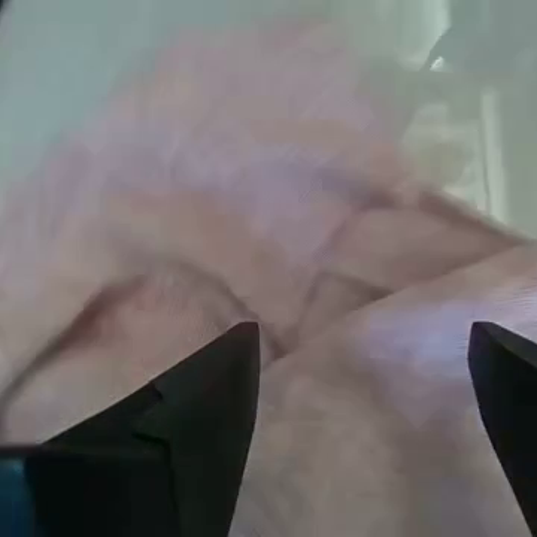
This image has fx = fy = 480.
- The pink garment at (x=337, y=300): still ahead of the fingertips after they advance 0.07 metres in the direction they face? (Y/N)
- Y
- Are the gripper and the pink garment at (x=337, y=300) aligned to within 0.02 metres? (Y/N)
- N
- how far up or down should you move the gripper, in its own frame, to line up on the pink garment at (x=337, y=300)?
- down 0.035 metres
